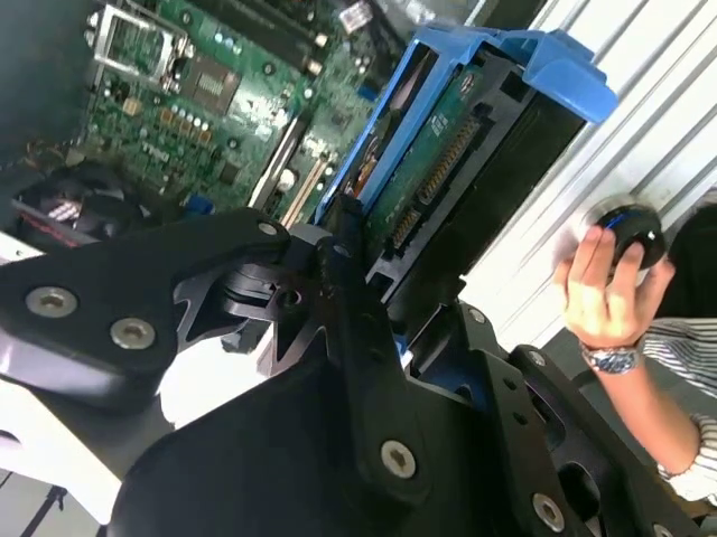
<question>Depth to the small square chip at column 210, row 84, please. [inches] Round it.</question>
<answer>It's 15 in away.</answer>
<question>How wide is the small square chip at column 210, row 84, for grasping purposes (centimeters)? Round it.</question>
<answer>Best guess: 4 cm.</answer>
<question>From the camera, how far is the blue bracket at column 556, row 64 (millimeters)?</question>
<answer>93 mm from the camera.</answer>
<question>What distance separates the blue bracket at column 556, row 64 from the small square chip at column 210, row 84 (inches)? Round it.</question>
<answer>~14 in</answer>
